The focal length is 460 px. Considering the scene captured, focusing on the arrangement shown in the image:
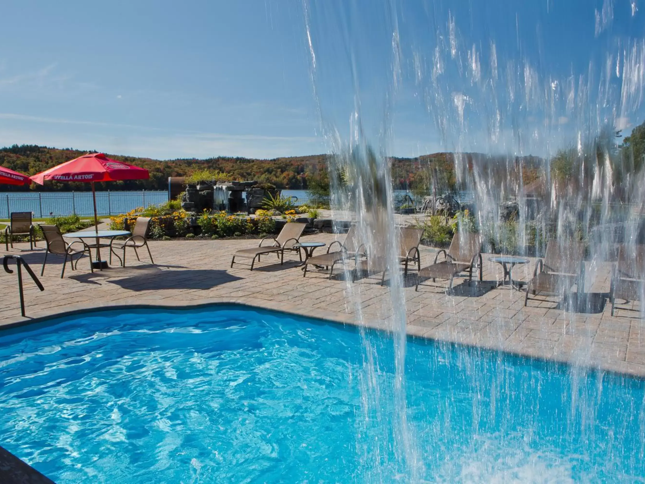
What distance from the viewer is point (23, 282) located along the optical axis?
8373 millimetres

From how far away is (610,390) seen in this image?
417 centimetres

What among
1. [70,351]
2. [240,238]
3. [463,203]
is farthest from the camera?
[240,238]

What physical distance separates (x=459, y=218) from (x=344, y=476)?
9.41 meters

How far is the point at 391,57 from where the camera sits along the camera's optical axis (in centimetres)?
412

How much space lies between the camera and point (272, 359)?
17.9 feet

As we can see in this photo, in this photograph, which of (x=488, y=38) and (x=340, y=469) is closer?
(x=340, y=469)

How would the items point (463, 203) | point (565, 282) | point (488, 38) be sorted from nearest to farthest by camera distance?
point (488, 38) < point (565, 282) < point (463, 203)

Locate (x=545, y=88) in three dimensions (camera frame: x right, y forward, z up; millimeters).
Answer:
(1986, 4099, 1365)

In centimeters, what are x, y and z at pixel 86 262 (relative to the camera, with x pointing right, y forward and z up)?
(-520, 1033, -46)

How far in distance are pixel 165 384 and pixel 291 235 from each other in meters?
5.47

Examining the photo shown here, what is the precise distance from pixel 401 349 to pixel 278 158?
364 inches

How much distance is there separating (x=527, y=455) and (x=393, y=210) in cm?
251

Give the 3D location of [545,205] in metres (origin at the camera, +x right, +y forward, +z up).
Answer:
(3.60, 7.45, 0.59)

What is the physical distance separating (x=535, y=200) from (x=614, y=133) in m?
3.84

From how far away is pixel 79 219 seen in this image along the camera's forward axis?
19535mm

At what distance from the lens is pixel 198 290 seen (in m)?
7.67

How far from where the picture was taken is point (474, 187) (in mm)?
5826

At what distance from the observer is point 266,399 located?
4591 mm

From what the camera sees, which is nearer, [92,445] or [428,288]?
[92,445]

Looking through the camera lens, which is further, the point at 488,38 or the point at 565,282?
the point at 565,282

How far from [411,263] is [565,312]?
4012mm

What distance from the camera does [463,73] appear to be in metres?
4.44
